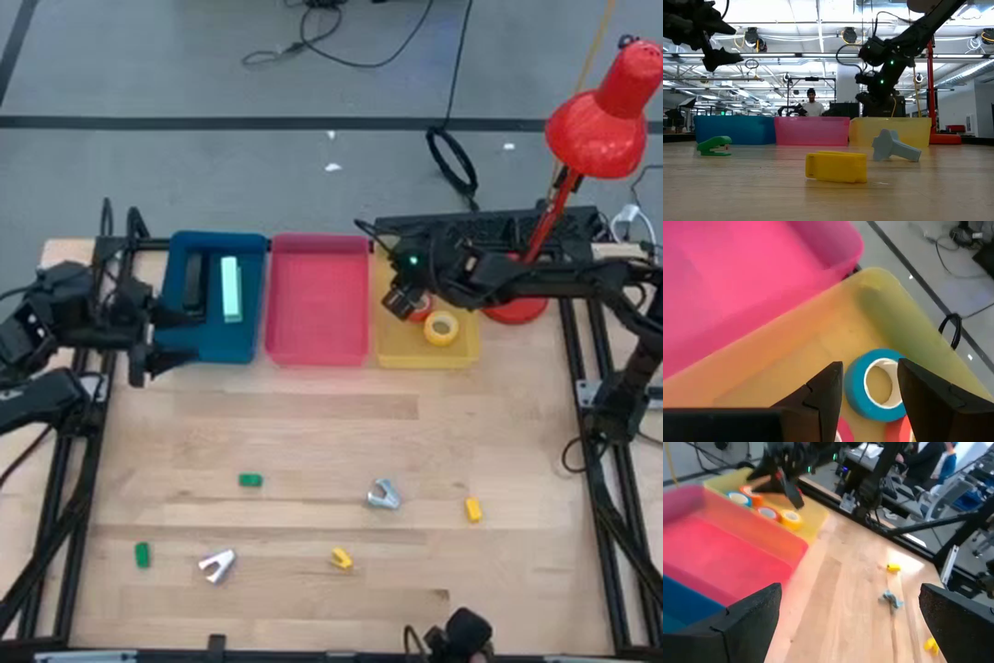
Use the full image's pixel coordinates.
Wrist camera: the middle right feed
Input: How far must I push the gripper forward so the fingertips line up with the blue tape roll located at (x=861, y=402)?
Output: 3.6 cm
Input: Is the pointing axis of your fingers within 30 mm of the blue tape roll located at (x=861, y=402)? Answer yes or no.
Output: no
